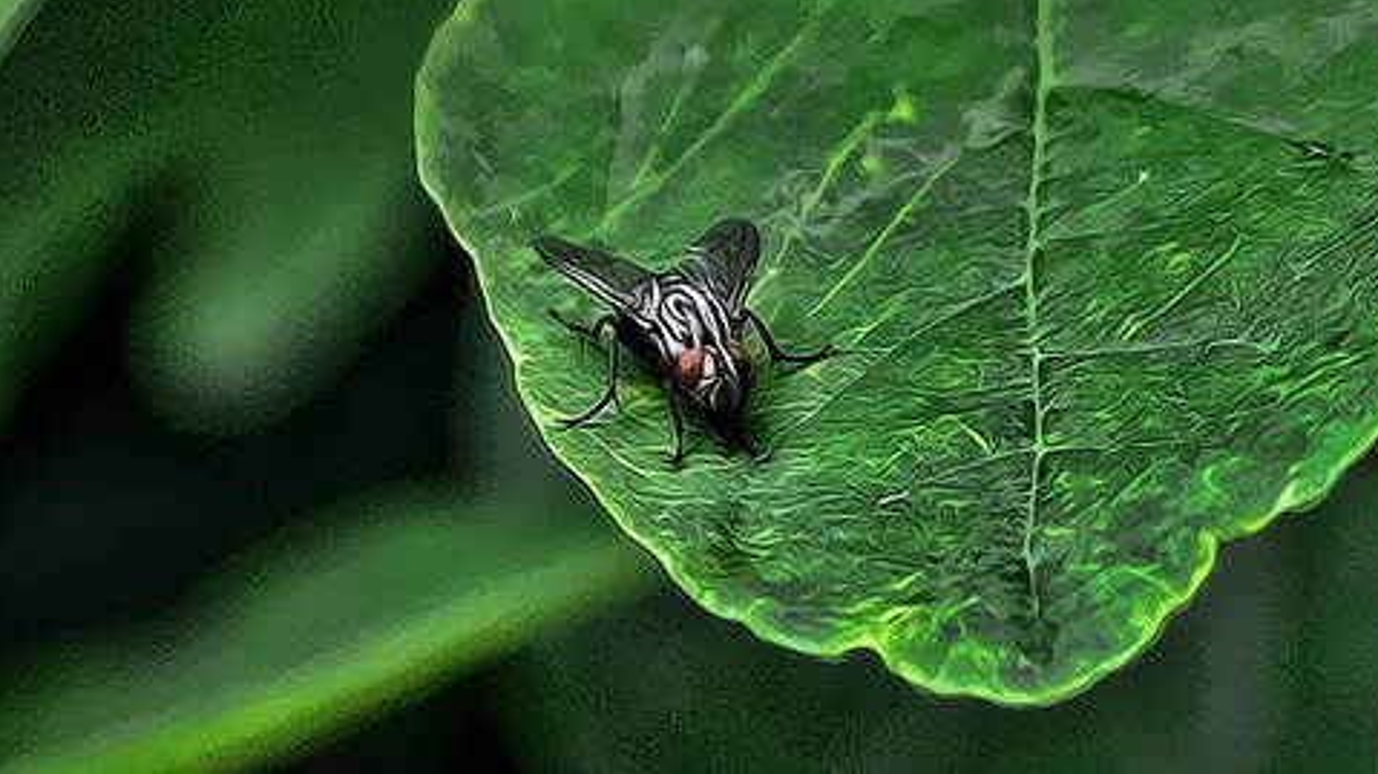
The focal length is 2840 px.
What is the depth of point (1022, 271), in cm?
9.5
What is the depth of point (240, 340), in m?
0.151
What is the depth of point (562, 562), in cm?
13.2
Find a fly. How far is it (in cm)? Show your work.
Pixel: (677, 326)
Endpoints: (542, 237), (760, 456)
Span in the image = √((760 − 542)² + (456 − 237)²) = 309 px
Real span ≈ 1.1 cm
Depth = focal length × real span ÷ span in the image = 2840 × 1.1 ÷ 309 = 10.1 cm
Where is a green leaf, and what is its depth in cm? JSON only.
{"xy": [1057, 136], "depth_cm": 9.7}
